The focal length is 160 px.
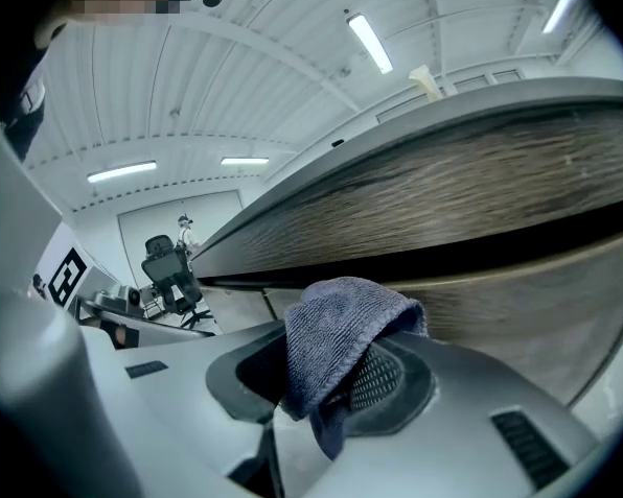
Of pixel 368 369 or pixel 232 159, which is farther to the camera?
pixel 232 159

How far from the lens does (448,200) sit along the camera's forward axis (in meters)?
0.057

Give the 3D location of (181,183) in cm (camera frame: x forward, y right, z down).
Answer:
(329.7, -340.0, -167.0)

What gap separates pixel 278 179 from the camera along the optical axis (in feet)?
15.802

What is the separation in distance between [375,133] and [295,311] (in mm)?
101

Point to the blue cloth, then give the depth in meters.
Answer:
(340,336), 0.068 meters

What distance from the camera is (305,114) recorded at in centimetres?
260.6

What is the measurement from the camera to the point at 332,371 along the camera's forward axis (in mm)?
65

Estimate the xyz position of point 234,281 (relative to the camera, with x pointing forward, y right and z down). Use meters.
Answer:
(0.259, -0.133, 0.056)

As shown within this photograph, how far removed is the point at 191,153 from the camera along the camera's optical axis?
8.098 ft

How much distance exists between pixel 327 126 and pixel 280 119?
1229 millimetres

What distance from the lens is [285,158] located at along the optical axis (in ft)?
13.922

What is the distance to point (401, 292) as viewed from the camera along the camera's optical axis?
8.9 cm

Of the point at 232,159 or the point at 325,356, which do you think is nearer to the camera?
the point at 325,356

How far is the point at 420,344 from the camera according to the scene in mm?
63

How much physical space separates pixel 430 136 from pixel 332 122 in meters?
4.204

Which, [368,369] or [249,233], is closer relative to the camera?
[368,369]

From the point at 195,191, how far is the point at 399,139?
5023 mm
